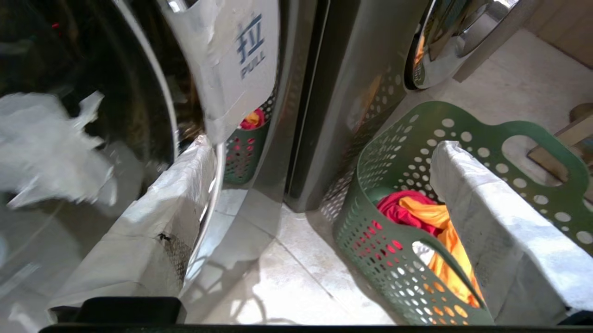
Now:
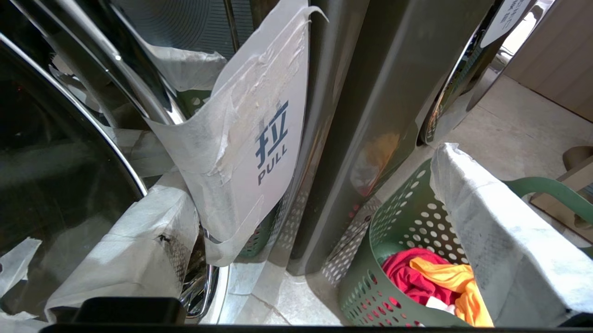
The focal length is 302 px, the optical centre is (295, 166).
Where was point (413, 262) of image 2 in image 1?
[402, 200]
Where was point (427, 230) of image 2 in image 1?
[419, 174]
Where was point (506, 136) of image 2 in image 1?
[514, 91]
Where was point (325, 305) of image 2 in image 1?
[322, 238]
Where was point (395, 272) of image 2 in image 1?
[386, 210]
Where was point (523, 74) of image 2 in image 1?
[543, 26]
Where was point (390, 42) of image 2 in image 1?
out of view
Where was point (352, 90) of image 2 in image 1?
[340, 24]
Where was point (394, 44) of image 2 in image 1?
out of view
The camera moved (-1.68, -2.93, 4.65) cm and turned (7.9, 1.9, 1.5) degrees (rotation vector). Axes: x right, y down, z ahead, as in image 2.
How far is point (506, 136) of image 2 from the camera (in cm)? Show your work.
Same point in image 1: (514, 91)
Lens distortion: small
Corrected for the turn = (514, 91) rotated by (-7.9, -1.9, -1.5) degrees = (493, 130)
Disparity in x = 493 - 506 = -13 px
Pixels from centre = 493 - 295 = 198 px
Depth = (focal length * move right - pixels from centre * move ahead) / disparity = (302 * (-1.68) - 198 * 4.65) / (-13) = (-507.36 - 920.7) / (-13) = -1428.06 / (-13) = 109.9 cm
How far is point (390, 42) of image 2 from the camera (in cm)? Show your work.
Same point in image 1: out of view, so can't triangulate
Depth: about 20.9 cm
